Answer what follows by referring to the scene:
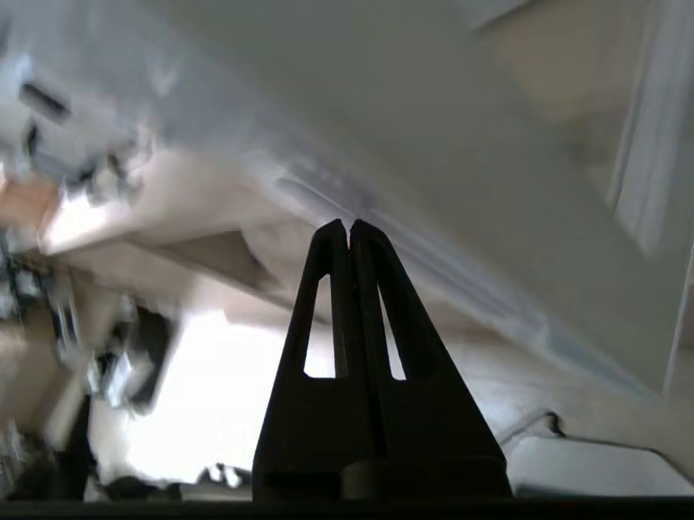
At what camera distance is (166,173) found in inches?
43.47

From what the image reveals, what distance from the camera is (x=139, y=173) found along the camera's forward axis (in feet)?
4.148

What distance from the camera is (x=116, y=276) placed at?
181.2 centimetres

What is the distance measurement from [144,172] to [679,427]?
137.8cm

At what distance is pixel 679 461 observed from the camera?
1.018m

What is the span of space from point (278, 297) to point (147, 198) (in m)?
0.528

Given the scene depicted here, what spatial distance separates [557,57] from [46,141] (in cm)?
150.1

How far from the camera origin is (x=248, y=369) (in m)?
2.069

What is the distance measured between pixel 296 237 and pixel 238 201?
45.4cm

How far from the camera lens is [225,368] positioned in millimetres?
2183

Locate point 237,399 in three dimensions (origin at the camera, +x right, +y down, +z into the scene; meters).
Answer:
(-0.487, 0.618, 2.068)

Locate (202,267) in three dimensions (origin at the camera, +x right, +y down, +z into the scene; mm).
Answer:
(-447, 23, 1432)

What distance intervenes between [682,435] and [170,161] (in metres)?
1.268

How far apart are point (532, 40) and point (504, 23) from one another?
4.6 cm

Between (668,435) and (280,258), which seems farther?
(280,258)

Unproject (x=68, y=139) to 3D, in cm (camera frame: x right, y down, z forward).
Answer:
(-83.9, -36.3, 136.5)

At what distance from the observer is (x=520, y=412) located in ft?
4.147

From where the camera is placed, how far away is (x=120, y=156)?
1.384 metres

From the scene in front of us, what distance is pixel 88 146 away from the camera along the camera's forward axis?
1.375m
